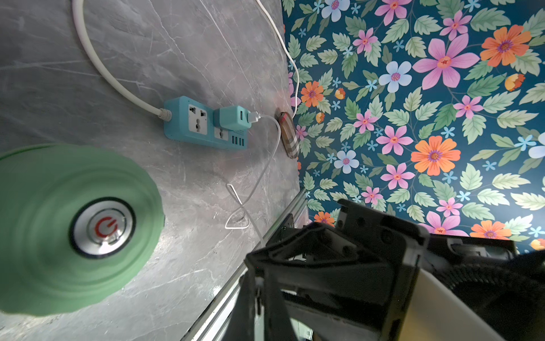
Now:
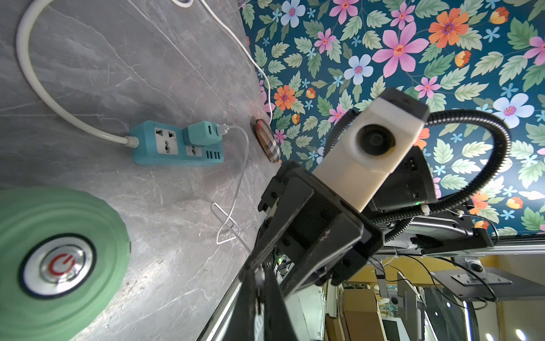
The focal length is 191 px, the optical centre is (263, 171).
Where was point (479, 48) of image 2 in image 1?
[536, 73]
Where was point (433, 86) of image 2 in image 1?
[474, 106]
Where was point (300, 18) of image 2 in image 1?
[342, 12]
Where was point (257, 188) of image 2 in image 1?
[272, 181]
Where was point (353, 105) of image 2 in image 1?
[383, 113]
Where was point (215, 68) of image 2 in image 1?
[250, 53]
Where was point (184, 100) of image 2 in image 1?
[217, 81]
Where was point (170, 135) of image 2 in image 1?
[202, 114]
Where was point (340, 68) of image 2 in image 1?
[376, 72]
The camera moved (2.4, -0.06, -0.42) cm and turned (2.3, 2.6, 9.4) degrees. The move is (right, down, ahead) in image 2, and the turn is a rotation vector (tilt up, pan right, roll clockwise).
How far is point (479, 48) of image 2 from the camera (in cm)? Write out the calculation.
Match in image 1: (536, 73)
Lens distortion: small, but non-square pixels can throw off triangulation
Depth ≈ 54.4 cm
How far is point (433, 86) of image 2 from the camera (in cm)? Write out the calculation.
Match in image 1: (474, 106)
Lens distortion: small
Corrected for the turn = (474, 106) rotated by (-2.3, -2.6, -9.4) degrees = (441, 86)
Shift in x = 441 - 433 = 8 px, too small to triangulate
Depth ≈ 60.4 cm
